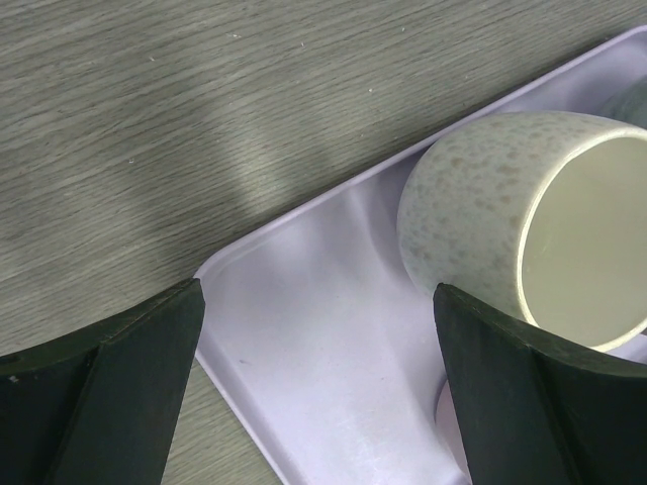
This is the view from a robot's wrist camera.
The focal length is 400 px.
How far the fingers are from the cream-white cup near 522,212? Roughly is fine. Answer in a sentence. From the end effector fingertips to the cream-white cup near 522,212 it is 7cm.
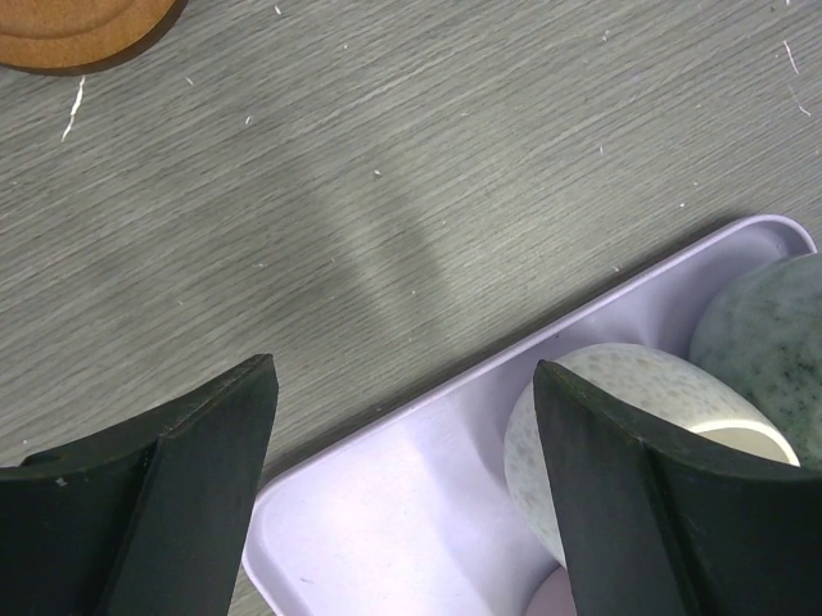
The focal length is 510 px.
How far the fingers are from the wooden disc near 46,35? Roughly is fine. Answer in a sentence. From the end effector fingertips to the wooden disc near 46,35 it is 17cm.
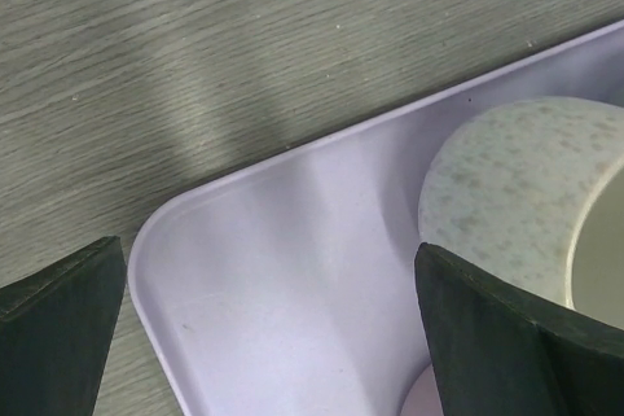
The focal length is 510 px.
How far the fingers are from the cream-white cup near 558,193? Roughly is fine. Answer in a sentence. From the end effector fingertips to the cream-white cup near 558,193 it is 9cm.
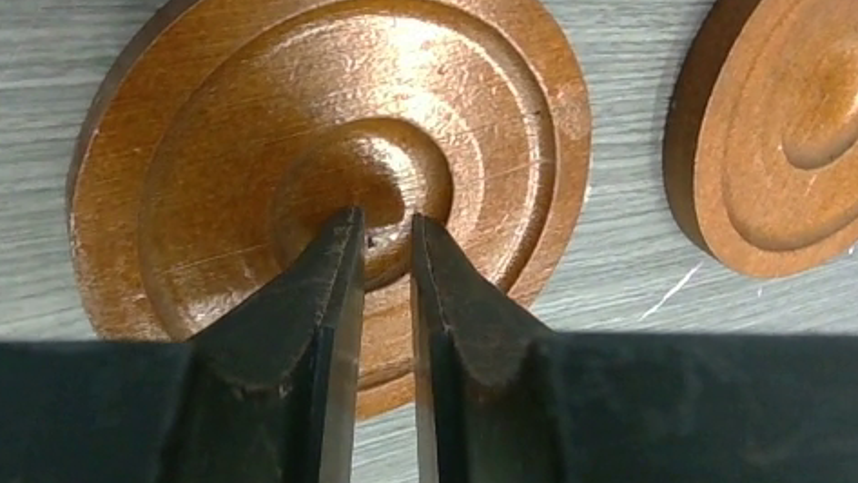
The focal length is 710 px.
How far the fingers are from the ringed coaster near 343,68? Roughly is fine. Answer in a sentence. From the end effector fingertips to the ringed coaster near 343,68 it is 4cm.
